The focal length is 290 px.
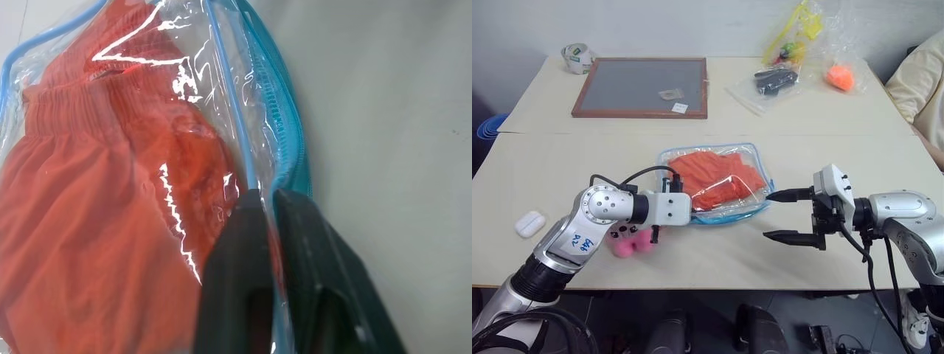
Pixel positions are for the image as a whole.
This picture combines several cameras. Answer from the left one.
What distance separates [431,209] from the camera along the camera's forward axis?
0.413ft

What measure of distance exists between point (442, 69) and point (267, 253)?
0.142 metres

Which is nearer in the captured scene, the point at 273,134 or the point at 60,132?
the point at 273,134

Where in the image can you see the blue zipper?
(290,139)

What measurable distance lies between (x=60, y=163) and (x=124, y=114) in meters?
0.049

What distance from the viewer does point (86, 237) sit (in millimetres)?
148

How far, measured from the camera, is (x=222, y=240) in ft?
0.222

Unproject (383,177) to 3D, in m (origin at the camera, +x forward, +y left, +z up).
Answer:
(0.137, -0.070, 0.000)

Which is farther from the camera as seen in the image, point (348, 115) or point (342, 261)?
point (348, 115)

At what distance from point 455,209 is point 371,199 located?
0.033 meters

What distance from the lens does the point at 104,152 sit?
15.7 centimetres

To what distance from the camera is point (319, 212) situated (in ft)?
0.248

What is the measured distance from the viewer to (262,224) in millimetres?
71

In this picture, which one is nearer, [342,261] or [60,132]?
[342,261]

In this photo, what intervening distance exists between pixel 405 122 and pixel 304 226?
106 millimetres

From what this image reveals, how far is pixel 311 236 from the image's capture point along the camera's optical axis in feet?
0.218

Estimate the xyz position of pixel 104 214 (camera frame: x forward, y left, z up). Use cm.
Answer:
(14.8, 6.7, -1.9)

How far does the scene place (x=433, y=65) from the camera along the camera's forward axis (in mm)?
144
